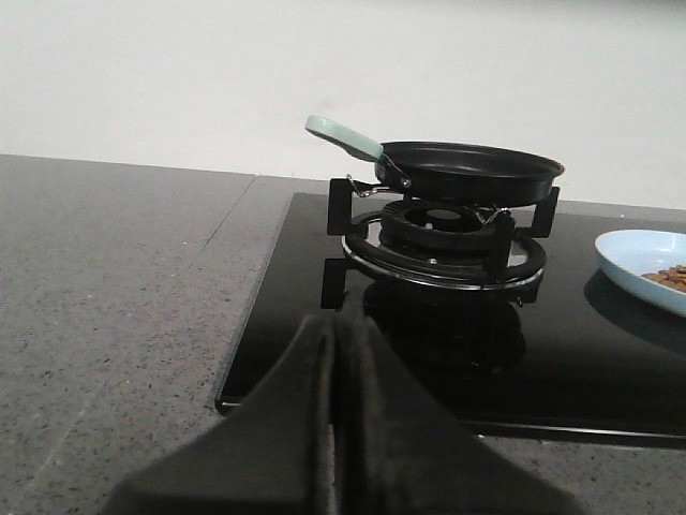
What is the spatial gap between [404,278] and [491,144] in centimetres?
38.8

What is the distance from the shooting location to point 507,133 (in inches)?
28.22

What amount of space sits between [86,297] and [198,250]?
0.113 meters

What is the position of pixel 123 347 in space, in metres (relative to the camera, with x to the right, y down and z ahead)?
(-0.125, 0.064, 0.301)

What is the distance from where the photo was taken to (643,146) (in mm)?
724

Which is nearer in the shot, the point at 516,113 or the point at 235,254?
the point at 235,254

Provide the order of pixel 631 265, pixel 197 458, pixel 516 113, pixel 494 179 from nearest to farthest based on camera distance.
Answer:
pixel 197 458, pixel 494 179, pixel 631 265, pixel 516 113

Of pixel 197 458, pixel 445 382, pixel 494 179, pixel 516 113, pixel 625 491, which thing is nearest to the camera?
pixel 197 458

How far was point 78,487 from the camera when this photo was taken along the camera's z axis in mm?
206

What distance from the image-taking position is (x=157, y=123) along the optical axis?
0.711m

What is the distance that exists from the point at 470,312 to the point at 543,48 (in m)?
0.461

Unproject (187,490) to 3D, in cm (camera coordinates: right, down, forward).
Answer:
(-1.6, 2.6, 5.4)

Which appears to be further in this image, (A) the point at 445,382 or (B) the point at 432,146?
(B) the point at 432,146

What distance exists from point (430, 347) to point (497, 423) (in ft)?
0.231

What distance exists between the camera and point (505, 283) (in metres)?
0.404

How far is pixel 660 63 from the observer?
0.687m

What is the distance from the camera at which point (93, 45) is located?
26.56 inches

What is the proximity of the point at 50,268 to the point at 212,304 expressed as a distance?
0.439 feet

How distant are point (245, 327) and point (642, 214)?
60.3 centimetres

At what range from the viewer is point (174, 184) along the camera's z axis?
0.652m

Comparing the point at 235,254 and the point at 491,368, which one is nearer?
the point at 491,368

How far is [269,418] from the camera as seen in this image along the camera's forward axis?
2.92 inches

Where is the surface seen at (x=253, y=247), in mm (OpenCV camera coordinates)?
(-80, 12, 467)
